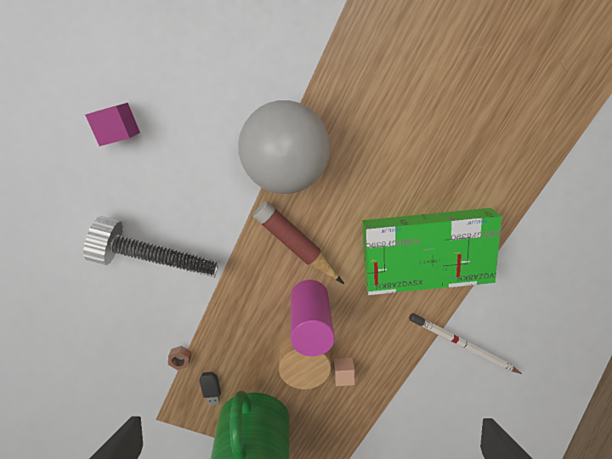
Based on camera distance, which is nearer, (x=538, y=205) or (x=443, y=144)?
(x=443, y=144)

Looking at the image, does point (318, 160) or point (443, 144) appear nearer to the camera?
point (318, 160)

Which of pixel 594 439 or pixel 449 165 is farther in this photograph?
pixel 594 439

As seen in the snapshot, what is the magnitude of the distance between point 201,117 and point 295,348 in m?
0.197

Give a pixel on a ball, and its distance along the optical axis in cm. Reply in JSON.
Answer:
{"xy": [284, 146], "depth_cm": 27.2}

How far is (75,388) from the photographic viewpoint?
1.407 ft

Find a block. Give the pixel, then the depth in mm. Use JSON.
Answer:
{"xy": [343, 371], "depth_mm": 405}

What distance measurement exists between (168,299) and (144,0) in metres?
0.247

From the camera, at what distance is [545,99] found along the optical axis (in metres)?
0.330

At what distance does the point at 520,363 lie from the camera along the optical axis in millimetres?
436

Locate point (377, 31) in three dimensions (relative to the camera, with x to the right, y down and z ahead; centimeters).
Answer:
(5.3, -14.5, 30.7)

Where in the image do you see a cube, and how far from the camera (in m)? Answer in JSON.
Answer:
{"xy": [113, 124], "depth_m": 0.305}

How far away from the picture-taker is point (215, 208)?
358 millimetres

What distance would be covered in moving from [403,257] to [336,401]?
190 millimetres

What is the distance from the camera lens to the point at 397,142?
1.113ft

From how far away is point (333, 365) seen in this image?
42.6 centimetres

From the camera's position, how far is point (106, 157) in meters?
0.338

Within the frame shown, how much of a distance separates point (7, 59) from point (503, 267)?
1.453 feet

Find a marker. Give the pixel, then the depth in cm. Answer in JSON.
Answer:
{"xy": [293, 239], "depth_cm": 35.0}

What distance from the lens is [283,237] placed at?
34.9 cm

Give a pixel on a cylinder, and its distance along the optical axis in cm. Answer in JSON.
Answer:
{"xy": [311, 319], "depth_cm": 32.8}

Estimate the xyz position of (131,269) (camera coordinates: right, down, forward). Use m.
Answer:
(-0.158, 0.036, 0.378)

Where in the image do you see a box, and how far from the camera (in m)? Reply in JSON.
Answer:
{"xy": [431, 251], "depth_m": 0.354}
